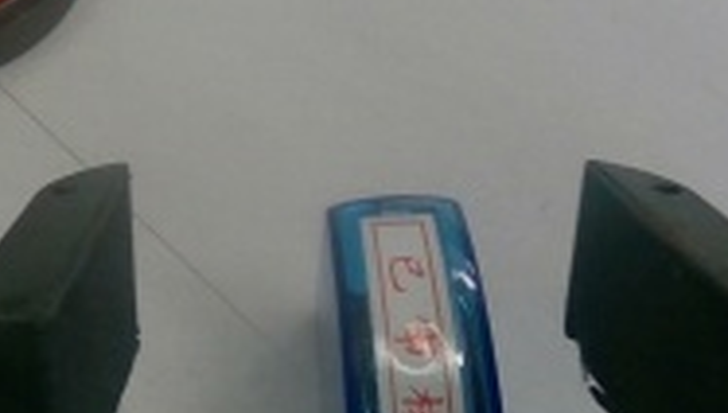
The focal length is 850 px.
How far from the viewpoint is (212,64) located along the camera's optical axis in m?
0.193

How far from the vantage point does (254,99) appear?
19.0 cm

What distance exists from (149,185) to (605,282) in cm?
11.0

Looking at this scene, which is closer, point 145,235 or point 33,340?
point 33,340

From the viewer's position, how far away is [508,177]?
18.4 centimetres

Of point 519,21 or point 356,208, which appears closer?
point 356,208

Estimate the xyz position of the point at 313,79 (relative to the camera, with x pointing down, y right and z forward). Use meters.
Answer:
(-0.029, -0.012, 0.192)

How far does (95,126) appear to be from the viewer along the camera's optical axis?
0.605ft

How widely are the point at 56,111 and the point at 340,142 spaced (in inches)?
2.55

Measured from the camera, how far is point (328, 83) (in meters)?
0.192

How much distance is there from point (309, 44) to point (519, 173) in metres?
0.056

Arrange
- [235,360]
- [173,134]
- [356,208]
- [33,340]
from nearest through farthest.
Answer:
[33,340], [356,208], [235,360], [173,134]

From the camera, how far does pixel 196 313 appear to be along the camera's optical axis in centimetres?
16.8

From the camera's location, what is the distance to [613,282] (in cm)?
9.5

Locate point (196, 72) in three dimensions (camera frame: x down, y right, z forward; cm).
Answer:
(-3.1, -3.9, 19.2)

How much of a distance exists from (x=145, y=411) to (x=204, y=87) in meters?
0.073

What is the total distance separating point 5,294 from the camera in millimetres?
70
